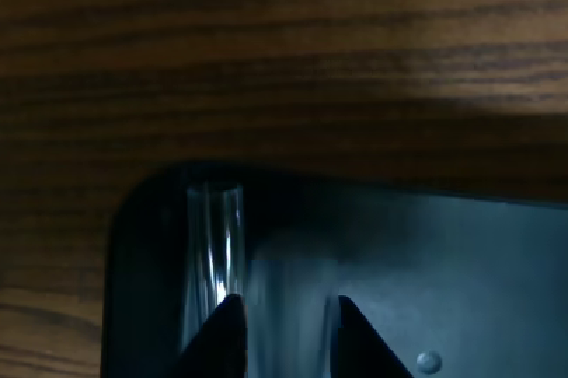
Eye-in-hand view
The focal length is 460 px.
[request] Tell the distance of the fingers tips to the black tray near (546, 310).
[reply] 9.9 cm
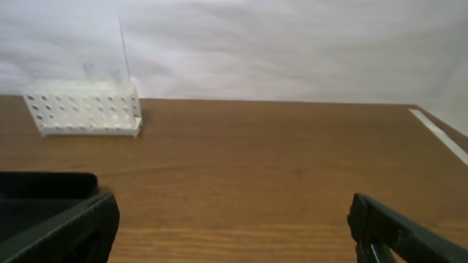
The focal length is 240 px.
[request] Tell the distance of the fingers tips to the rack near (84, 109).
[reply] 43.2 cm
